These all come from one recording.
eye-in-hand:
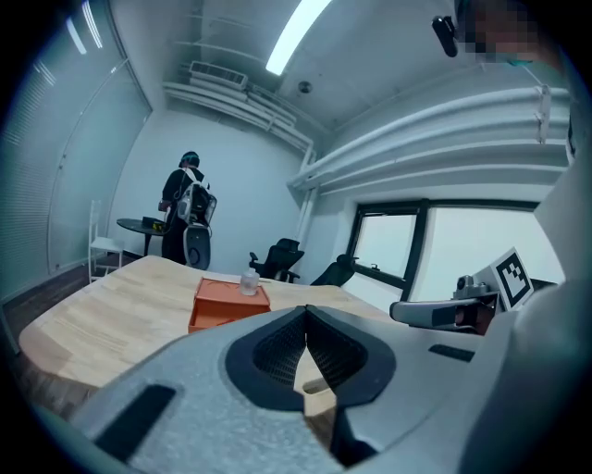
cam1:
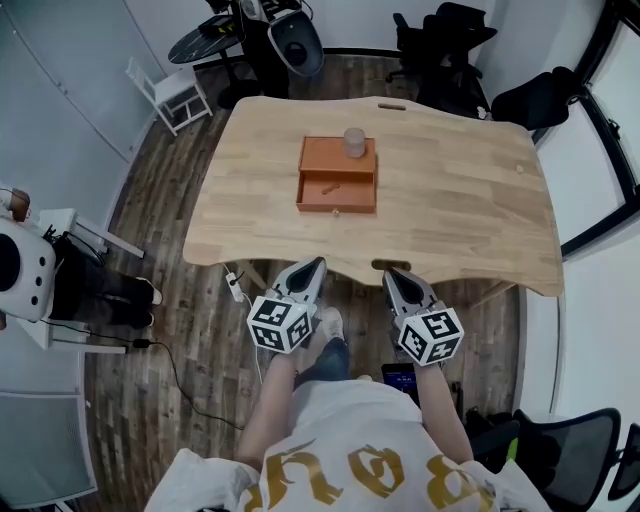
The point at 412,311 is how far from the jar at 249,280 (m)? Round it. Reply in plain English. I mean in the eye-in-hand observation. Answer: 0.45 m
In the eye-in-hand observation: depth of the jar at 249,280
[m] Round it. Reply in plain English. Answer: The depth is 0.46 m.
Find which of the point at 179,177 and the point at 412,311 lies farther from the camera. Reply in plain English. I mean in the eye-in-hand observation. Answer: The point at 179,177, by depth.
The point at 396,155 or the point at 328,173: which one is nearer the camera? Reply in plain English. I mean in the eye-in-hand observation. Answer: The point at 396,155 is closer.
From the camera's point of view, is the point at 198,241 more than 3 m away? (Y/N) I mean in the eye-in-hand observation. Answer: N
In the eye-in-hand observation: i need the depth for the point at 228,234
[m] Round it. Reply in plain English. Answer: The depth is 2.10 m.
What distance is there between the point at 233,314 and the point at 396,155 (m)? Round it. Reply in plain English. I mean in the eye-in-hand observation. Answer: The distance is about 1.59 m.
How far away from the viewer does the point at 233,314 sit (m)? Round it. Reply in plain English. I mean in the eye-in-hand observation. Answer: It's 0.39 m away.
